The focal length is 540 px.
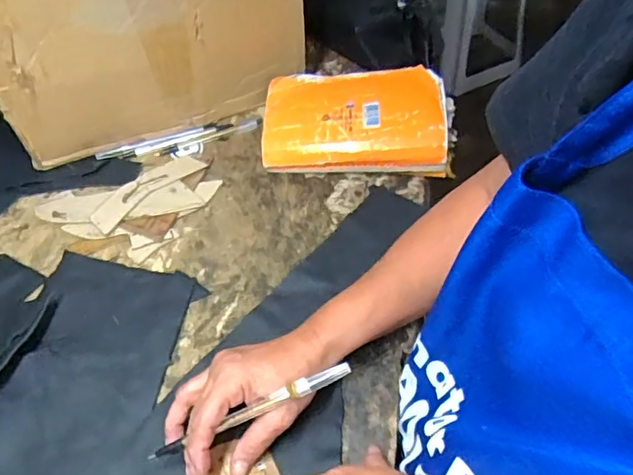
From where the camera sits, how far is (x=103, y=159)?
641 millimetres

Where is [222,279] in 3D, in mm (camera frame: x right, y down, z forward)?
(-91, 40, 519)

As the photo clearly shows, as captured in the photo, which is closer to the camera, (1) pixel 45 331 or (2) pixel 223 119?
(1) pixel 45 331

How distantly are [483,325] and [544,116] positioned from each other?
128 millimetres

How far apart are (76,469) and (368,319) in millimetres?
246

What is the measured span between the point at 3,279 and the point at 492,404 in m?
0.474

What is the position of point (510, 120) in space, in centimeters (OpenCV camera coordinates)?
(13.0, -7.8, 36.0)

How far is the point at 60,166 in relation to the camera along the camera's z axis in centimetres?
63.3

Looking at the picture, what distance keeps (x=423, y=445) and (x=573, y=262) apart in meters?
0.144

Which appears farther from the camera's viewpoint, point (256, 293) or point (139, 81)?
point (139, 81)

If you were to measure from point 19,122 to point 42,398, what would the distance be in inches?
11.88

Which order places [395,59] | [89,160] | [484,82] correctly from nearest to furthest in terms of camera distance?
[89,160]
[395,59]
[484,82]

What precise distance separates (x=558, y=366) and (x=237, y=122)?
1.786 ft

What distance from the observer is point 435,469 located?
30.3 centimetres

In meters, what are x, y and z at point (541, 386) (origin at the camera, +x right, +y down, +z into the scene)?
(0.103, 0.068, 0.247)

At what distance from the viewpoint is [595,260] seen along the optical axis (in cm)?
23.2

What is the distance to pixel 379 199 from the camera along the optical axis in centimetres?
57.4

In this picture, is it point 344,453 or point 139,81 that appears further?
point 139,81

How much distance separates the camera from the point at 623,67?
0.241 m

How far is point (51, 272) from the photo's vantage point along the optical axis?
0.534 meters

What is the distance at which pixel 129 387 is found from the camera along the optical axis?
443mm

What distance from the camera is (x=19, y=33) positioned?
498 millimetres

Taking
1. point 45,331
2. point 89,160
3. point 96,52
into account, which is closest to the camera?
point 45,331
